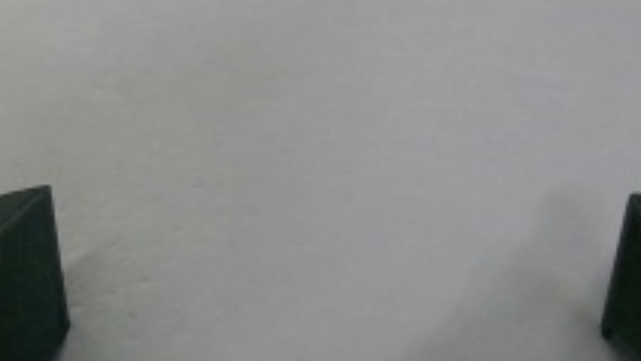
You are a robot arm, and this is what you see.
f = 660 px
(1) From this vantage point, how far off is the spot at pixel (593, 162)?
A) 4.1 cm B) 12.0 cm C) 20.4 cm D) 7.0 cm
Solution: B) 12.0 cm
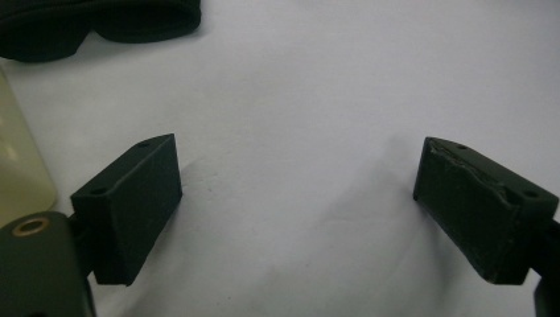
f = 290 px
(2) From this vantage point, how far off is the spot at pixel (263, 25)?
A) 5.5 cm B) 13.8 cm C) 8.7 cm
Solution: B) 13.8 cm
